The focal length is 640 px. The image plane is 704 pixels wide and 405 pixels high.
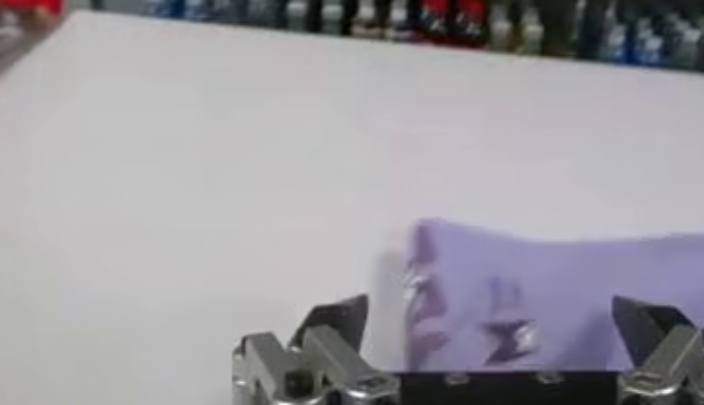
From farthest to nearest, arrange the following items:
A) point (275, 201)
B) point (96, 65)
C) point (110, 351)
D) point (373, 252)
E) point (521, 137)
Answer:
point (96, 65)
point (521, 137)
point (275, 201)
point (373, 252)
point (110, 351)

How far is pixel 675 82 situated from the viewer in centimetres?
50.6

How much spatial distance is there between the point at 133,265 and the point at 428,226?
0.138 metres

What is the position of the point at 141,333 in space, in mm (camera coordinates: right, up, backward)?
(-83, -52, -279)

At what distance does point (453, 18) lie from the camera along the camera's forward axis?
132.5 cm

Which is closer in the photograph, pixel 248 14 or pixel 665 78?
pixel 665 78

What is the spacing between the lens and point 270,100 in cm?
45.2

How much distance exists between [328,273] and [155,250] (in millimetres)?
83

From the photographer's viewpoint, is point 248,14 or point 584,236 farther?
point 248,14

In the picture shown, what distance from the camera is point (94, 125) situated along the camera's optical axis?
41.7 cm

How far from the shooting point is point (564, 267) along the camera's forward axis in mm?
308

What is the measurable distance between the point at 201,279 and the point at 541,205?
183 millimetres

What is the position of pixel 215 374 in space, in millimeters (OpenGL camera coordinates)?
(-51, -65, -262)

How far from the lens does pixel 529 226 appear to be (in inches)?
13.30

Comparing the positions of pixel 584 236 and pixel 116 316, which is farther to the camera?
pixel 584 236

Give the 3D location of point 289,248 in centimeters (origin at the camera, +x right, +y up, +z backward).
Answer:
(-2.9, -2.2, -32.3)

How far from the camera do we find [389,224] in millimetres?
339

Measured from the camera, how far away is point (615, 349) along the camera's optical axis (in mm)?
264

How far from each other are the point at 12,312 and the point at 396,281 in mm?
159

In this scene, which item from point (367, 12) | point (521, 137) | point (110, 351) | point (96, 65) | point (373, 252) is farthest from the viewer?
point (367, 12)

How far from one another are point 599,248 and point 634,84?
24.1 centimetres

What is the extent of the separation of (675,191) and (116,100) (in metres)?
0.364

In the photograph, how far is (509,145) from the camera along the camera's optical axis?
0.409 meters
